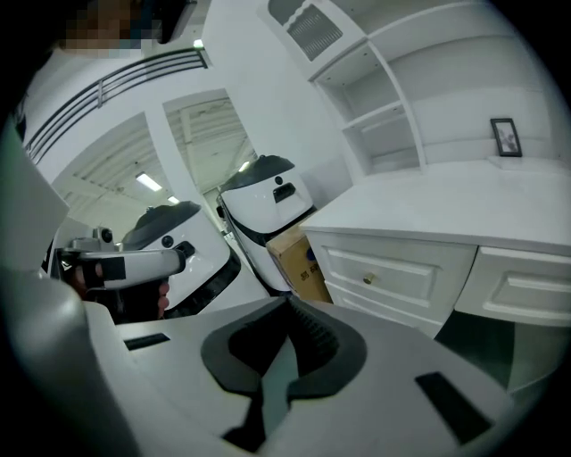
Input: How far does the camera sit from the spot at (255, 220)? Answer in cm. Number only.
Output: 79.8
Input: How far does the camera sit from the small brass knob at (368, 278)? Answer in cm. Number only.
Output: 28.4
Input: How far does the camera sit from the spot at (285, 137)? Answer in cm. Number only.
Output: 107.8
